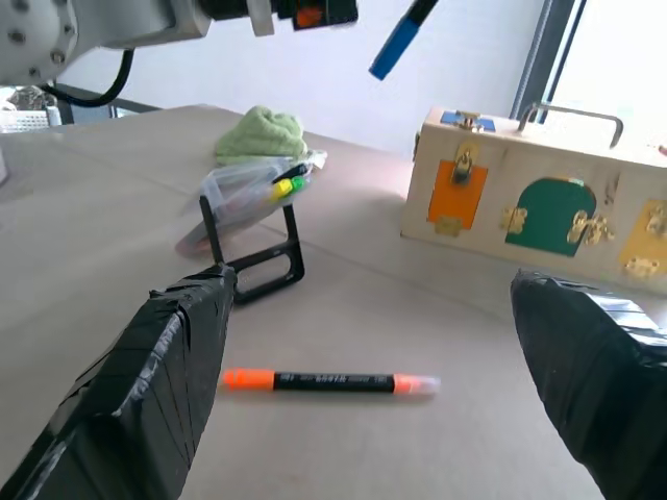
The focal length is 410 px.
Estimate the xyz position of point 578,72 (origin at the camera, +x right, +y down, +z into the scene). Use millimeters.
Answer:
(510, -360, 831)

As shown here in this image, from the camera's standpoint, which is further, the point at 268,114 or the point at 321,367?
the point at 268,114

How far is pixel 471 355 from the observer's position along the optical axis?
0.310 metres

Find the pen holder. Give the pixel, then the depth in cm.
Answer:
(245,199), 30.4 cm

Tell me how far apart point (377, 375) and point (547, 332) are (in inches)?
7.99

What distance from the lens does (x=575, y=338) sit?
0.074 m

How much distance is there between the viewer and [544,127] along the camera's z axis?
0.432m

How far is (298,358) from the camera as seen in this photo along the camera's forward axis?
290 millimetres

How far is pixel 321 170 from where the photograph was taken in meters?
0.626

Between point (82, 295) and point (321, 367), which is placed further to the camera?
point (82, 295)

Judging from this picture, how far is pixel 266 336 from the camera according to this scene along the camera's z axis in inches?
12.04

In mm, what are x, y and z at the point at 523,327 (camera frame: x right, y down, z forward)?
(45, 18, 94)

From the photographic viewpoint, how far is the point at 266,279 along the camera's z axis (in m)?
0.365

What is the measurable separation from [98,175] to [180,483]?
21.46 inches

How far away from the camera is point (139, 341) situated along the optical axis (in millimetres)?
64

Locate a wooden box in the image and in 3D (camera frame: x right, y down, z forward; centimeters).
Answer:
[542, 208], at (21.2, -3.9, 40.7)

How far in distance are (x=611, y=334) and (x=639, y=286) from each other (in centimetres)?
43.8

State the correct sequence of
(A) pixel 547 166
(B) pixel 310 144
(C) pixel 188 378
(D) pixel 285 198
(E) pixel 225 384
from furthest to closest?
(B) pixel 310 144, (A) pixel 547 166, (D) pixel 285 198, (E) pixel 225 384, (C) pixel 188 378

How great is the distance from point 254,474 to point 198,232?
198mm
